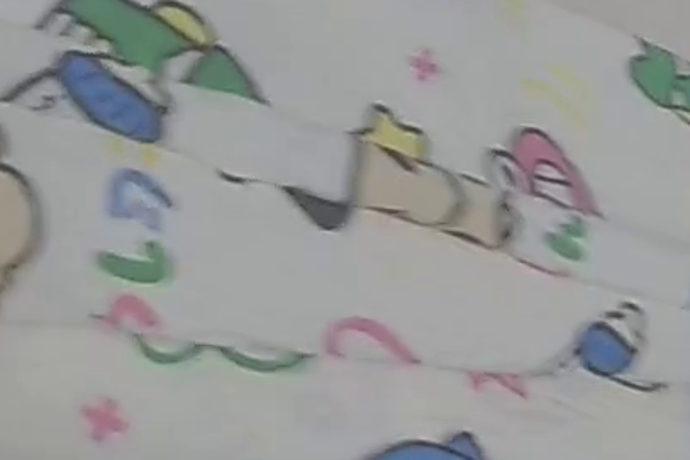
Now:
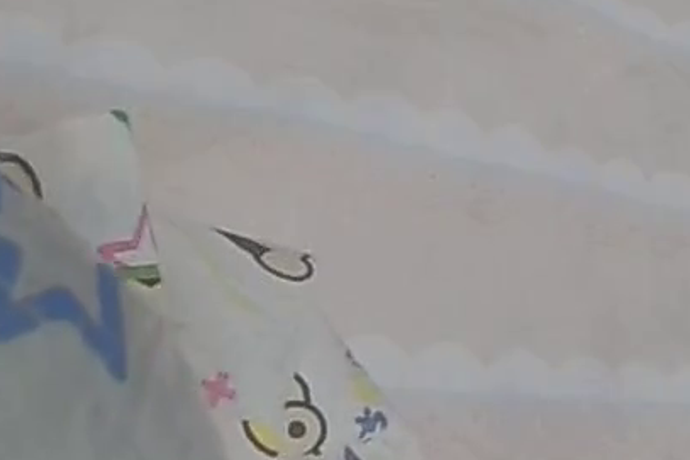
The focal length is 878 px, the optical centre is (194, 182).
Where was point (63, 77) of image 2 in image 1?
out of view
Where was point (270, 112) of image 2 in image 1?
out of view
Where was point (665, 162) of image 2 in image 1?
out of view
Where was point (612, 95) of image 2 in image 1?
out of view
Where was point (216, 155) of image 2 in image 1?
out of view
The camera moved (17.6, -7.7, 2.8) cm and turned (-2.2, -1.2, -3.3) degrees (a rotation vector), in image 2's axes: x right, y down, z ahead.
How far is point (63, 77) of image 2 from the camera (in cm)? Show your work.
Same point in image 1: out of view, so can't triangulate
Depth ≈ 24.2 cm
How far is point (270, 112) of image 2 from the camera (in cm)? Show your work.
Same point in image 1: out of view, so can't triangulate
Depth ≈ 26.4 cm
